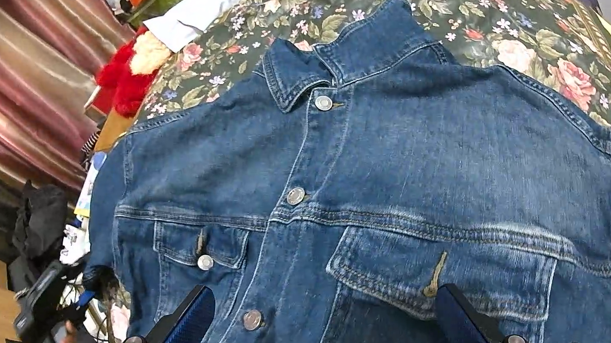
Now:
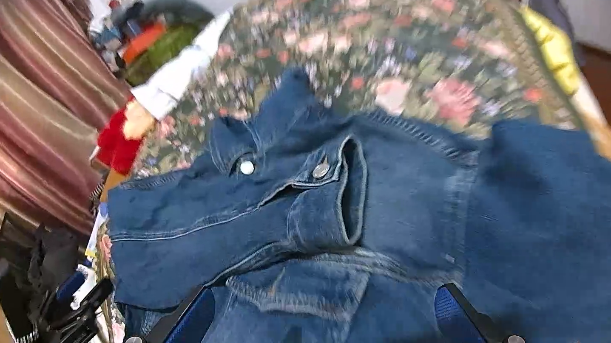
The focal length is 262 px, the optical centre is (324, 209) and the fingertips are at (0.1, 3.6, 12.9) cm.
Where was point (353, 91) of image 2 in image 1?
[471, 42]
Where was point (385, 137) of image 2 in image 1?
[532, 103]
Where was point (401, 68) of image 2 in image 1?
[518, 34]
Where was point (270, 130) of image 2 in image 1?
[365, 60]
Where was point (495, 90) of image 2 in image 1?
[606, 85]
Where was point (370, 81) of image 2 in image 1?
[490, 36]
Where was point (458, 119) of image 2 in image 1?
[580, 103]
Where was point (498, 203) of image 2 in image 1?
out of view
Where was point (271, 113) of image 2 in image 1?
[365, 41]
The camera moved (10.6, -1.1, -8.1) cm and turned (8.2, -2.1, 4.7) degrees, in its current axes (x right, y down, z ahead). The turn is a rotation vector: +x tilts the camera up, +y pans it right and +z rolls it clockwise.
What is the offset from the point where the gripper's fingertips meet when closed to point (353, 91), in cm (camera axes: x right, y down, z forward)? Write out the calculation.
In image 1: (471, 42)
Lens distortion: too large to triangulate
Depth ≈ 29.1 cm
Right of the camera ≈ 3.5 cm
Down from the camera ≈ -14.3 cm
From the fingertips = (right, down, depth) − fingertips = (3.5, -14.3, 29.1) − (0.1, 3.6, 12.9) = (3.4, -17.9, 16.2) cm
Would the fingertips close on that exact spot? no
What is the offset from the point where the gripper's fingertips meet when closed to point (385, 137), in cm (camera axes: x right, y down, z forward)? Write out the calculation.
In image 1: (532, 103)
Lens distortion: too large to triangulate
Depth ≈ 23.2 cm
Right of the camera ≈ 5.7 cm
Down from the camera ≈ -6.7 cm
From the fingertips = (right, down, depth) − fingertips = (5.7, -6.7, 23.2) − (0.1, 3.6, 12.9) = (5.6, -10.3, 10.3) cm
Would the fingertips close on that exact spot? no
